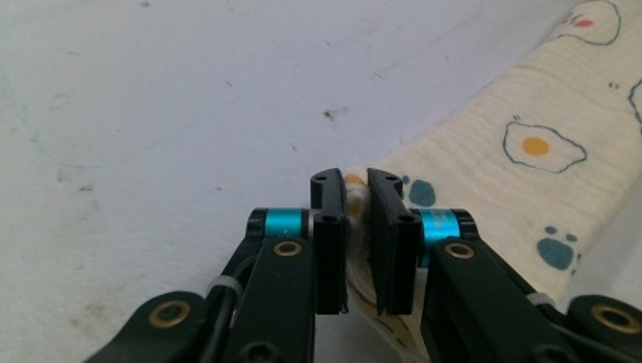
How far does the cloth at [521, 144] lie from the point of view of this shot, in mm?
About 145 mm

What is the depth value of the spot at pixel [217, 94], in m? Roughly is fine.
About 0.18 m

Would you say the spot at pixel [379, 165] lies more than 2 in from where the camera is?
Yes

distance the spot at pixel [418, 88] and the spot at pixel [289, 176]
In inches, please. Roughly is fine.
About 4 in

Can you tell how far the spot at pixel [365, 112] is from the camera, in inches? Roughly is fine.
About 7 in

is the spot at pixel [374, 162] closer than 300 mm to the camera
Yes

